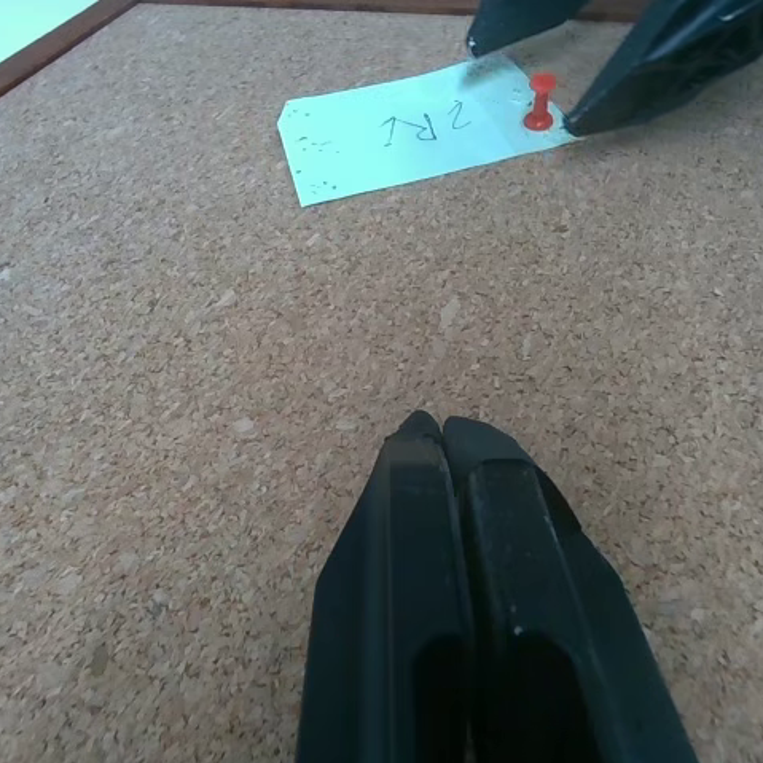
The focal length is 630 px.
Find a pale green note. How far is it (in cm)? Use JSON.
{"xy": [438, 123], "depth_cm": 17.4}
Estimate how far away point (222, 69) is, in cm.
21.3
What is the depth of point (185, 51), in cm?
22.7
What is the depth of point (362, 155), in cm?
16.8
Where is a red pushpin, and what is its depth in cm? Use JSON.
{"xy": [537, 120], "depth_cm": 16.8}
